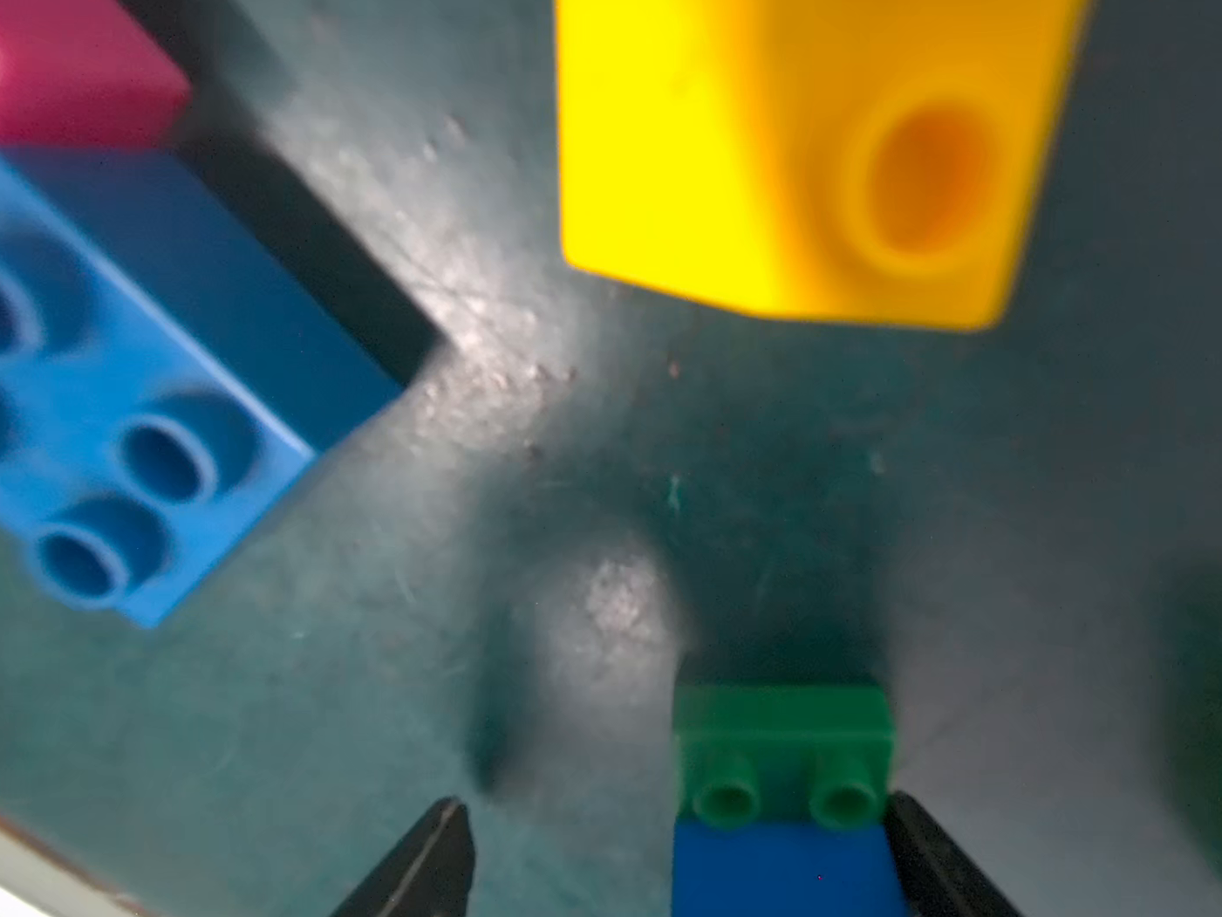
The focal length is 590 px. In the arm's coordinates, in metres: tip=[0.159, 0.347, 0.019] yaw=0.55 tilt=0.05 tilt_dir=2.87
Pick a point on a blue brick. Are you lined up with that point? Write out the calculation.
Blue brick: at (793, 902)
Spot straight below the gripper: (660, 790)
Gap right in the picture ≈ 0.017 m
Gap up in the picture ≈ 0.009 m, ignoring height (the point only appears below the landing spot because of the viewpoint)
Picture right, in the arm's axes = (cos(yaw), sin(yaw)) = (cos(0.55), sin(0.55)) = (0.853, 0.523)
Picture up, in the arm's axes = (-sin(yaw), cos(yaw)) = (-0.523, 0.853)
Move = gap right × picture right + gap up × picture up = 0.017 × (0.853, 0.523) + 0.009 × (-0.523, 0.853) = (0.010, 0.017) m
Goal = tip + move = (0.159, 0.347) + (0.010, 0.017) = (0.169, 0.364) m
Distance to move = √(0.010² + 0.017²) = 0.01972 m
Lined up (within 0.02 m)? 0.01972 < 0.02, so yes
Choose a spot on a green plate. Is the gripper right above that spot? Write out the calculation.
Green plate: at (782, 730)
Spot straight below the gripper: (660, 790)
Gap right in the picture ≈ 0.017 m
Gap up in the picture ≈ 0.025 m
Picture right, in the arm's axes = (cos(yaw), sin(yaw)) = (cos(0.55), sin(0.55)) = (0.853, 0.523)
Picture up, in the arm's axes = (-sin(yaw), cos(yaw)) = (-0.523, 0.853)
Move = gap right × picture right + gap up × picture up = 0.017 × (0.853, 0.523) + 0.025 × (-0.523, 0.853) = (0.001, 0.030) m
Goal = tip + move = (0.159, 0.347) + (0.001, 0.030) = (0.160, 0.377) m
Distance to move = √(0.001² + 0.030²) = 0.030 m
Lined up (within 0.02 m)? 0.030 ≥ 0.02, so no
